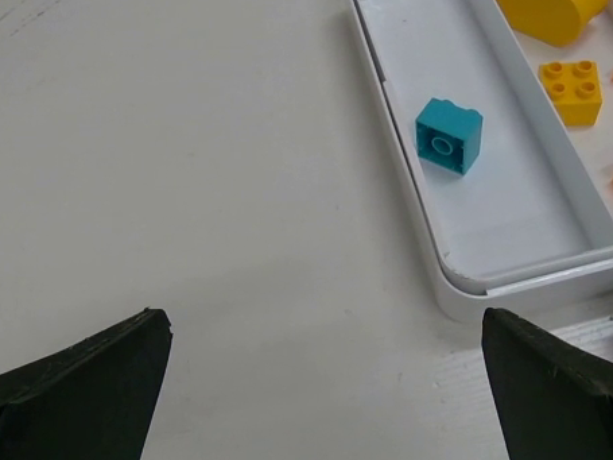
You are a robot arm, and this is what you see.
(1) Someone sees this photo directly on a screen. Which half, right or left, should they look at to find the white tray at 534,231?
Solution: Right.
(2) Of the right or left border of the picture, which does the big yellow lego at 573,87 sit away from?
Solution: Left.
